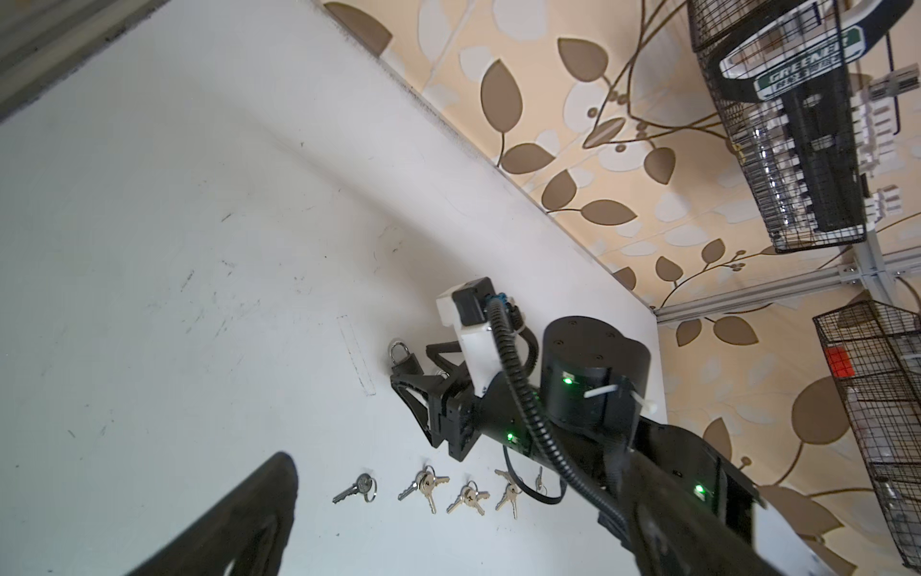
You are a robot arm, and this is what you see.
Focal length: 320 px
[request] How far left or right, up or down, and forward or back must the fingertips move to reach the silver key at 366,483? (in m) Roughly is fine.
[reply] It's 0.09 m left, 0.23 m down and 0.15 m forward.
